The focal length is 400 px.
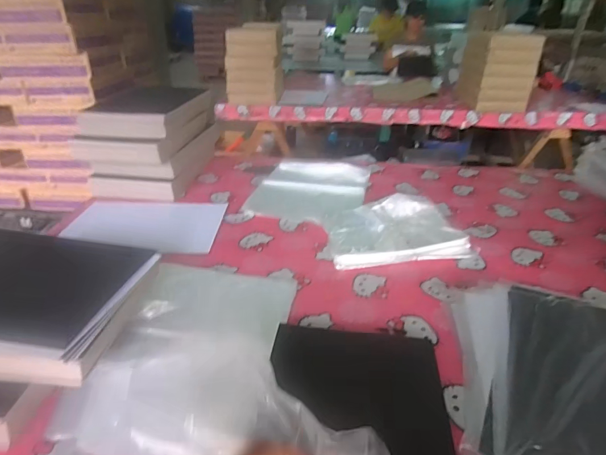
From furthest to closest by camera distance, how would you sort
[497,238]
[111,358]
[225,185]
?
[225,185] > [497,238] > [111,358]

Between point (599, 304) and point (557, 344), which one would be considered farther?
point (599, 304)

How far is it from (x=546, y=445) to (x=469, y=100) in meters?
2.243

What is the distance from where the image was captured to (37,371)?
53.8cm

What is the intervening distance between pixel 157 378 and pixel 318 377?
0.767 feet

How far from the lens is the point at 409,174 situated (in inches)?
54.68

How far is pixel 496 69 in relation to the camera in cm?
214.2

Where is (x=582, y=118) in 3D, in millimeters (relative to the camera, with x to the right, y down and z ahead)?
(1654, -648, 2363)

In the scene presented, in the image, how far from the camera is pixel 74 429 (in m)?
0.534

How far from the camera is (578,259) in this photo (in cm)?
94.2

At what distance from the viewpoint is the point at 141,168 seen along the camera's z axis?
3.820 ft

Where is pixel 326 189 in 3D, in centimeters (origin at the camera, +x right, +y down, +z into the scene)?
(7.1, -11.9, 123.5)

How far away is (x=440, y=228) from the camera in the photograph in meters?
1.005

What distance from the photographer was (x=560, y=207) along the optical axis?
1.180 metres

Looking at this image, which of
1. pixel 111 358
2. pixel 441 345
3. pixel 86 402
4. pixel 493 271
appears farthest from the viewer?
pixel 493 271

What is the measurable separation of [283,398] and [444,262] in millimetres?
575

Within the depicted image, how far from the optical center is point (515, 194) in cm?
124.6

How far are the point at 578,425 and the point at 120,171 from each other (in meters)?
1.199

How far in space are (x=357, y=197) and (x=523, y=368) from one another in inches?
27.79

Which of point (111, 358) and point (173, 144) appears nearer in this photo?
point (111, 358)

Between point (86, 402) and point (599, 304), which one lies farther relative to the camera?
point (599, 304)

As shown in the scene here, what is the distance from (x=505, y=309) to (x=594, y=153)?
0.847 m

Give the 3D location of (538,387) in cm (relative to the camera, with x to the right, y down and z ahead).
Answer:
(32.5, 22.1, 55.2)
